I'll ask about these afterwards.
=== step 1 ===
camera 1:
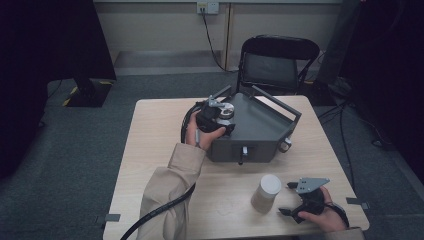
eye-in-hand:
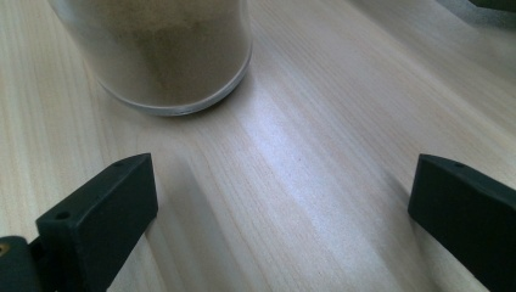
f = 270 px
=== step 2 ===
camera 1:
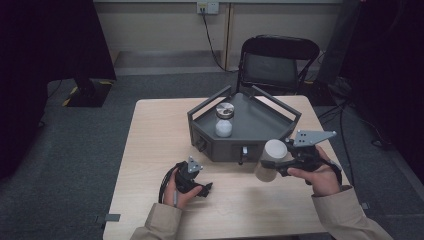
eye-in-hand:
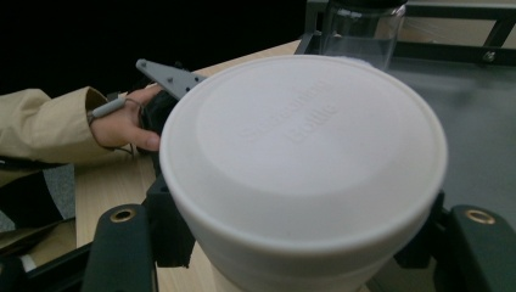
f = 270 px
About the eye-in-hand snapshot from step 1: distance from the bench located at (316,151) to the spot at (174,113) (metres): 0.078
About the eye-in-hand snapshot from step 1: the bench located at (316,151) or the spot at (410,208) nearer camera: spot at (410,208)
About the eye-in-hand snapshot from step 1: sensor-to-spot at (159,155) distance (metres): 0.139
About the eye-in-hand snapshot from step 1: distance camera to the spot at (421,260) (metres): 0.113
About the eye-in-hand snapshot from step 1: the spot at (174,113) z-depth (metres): 0.142
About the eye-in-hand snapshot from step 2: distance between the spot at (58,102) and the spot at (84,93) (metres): 0.027
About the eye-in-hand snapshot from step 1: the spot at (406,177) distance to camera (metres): 0.131
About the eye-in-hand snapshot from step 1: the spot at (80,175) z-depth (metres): 0.134
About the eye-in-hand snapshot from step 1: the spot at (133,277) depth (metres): 0.110
